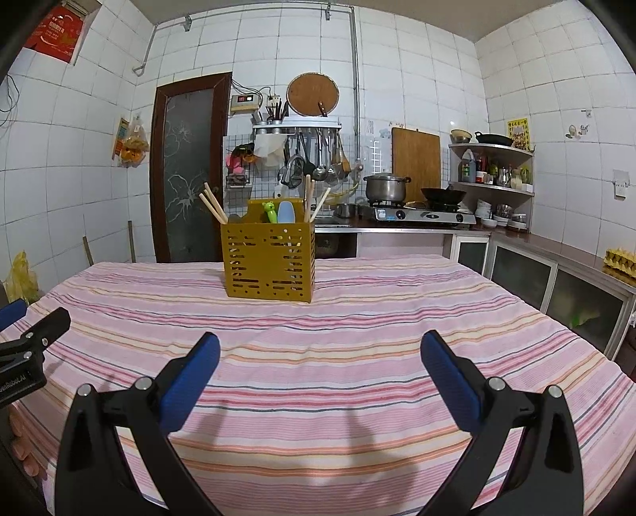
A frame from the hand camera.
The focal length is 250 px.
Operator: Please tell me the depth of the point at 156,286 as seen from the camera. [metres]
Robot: about 0.424 metres
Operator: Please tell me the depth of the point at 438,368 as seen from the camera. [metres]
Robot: about 0.086 metres
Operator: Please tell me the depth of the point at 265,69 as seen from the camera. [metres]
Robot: about 1.362 metres
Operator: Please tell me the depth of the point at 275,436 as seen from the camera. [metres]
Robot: about 0.153 metres
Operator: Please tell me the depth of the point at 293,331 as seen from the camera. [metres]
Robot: about 0.304 metres
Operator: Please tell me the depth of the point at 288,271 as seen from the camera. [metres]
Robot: about 0.393 metres
